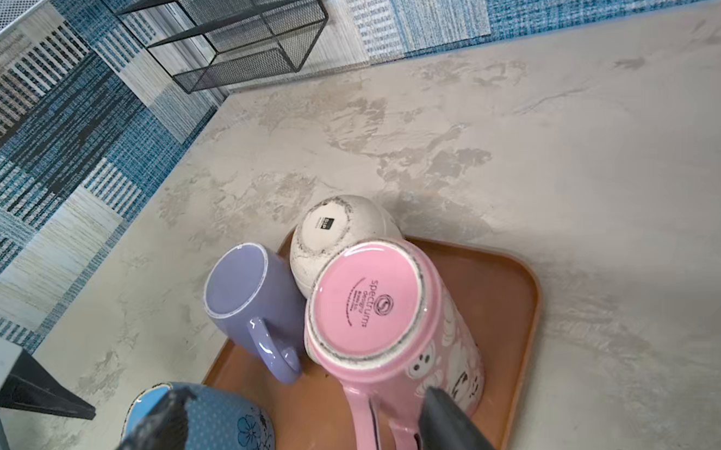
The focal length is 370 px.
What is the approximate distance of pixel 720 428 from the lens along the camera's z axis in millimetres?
233

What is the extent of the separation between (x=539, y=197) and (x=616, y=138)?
3.14 inches

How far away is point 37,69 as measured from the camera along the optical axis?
22.50 inches

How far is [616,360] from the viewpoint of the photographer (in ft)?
0.870

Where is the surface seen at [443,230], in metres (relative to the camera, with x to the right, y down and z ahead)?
(0.076, 0.004, 0.370)

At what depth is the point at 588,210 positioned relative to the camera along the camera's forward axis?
0.326 meters

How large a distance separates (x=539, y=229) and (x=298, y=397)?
0.248 m

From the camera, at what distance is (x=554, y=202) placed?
34.2 cm

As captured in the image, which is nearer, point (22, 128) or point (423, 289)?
point (423, 289)

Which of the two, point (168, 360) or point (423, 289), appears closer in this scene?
point (423, 289)

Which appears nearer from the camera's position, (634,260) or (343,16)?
(634,260)

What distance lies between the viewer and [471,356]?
253 mm

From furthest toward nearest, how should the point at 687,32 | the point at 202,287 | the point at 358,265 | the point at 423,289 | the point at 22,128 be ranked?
the point at 22,128 → the point at 202,287 → the point at 687,32 → the point at 358,265 → the point at 423,289

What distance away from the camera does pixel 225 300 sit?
31.3 cm

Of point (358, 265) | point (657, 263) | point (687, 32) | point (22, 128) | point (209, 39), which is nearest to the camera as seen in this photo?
point (358, 265)

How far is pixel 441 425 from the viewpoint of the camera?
88mm

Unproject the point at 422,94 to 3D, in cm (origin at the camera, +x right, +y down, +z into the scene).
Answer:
(7.8, -16.4, 50.1)

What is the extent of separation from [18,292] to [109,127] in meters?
0.338

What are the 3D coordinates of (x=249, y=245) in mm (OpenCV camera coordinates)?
(-107, 19, 340)

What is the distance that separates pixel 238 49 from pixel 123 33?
0.244 m

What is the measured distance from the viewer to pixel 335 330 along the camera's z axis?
0.711ft

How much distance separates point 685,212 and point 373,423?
0.859ft

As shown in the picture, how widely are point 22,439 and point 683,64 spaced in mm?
859
